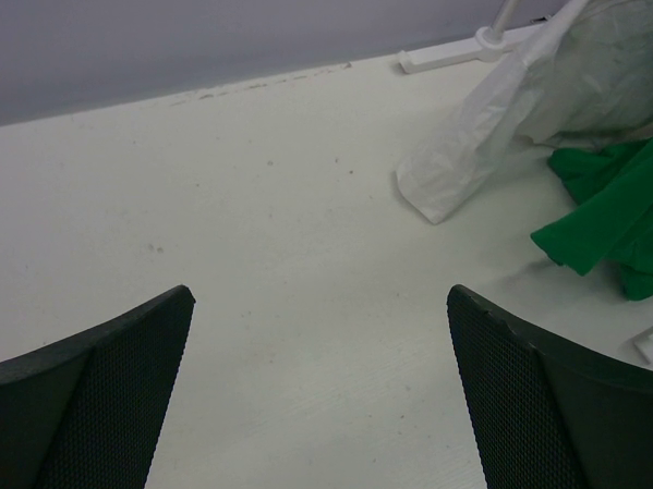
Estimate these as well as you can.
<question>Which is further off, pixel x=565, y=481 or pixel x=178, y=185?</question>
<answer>Pixel x=178, y=185.</answer>
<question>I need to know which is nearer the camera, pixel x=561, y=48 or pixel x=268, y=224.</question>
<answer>Pixel x=561, y=48.</answer>
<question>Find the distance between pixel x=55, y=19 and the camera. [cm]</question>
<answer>Around 51.2 centimetres.</answer>
